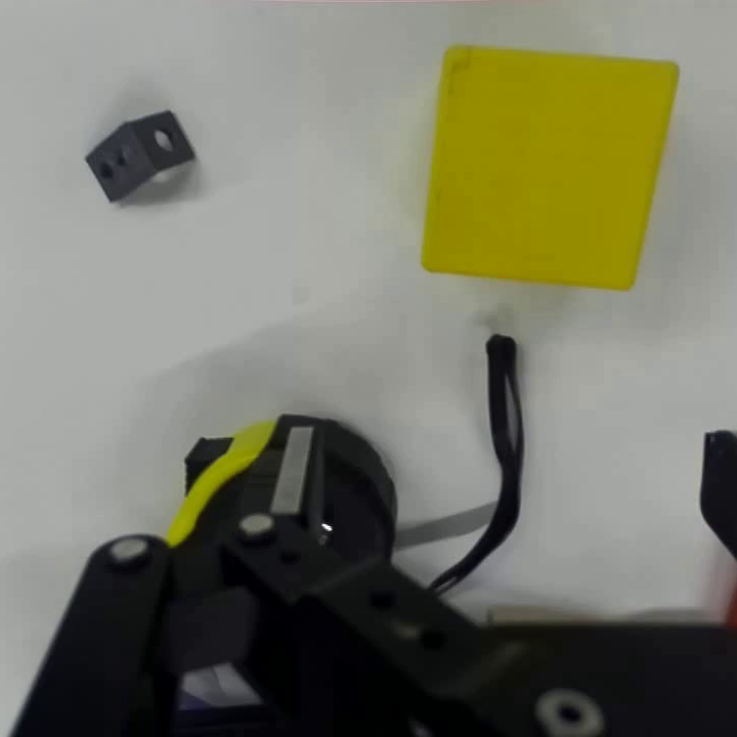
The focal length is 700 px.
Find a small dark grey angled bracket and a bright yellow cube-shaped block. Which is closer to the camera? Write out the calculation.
Small dark grey angled bracket: at (140, 156), depth ≈ 19.8 cm
Bright yellow cube-shaped block: at (550, 167), depth ≈ 15.4 cm
Depths: 15.4 < 19.8
Answer: bright yellow cube-shaped block
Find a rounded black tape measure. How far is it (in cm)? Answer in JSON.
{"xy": [357, 470], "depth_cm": 21.4}
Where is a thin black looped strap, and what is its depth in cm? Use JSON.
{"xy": [510, 491], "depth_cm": 22.9}
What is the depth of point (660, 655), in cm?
8.1
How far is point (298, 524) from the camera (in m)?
0.120
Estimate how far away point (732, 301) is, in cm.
20.8
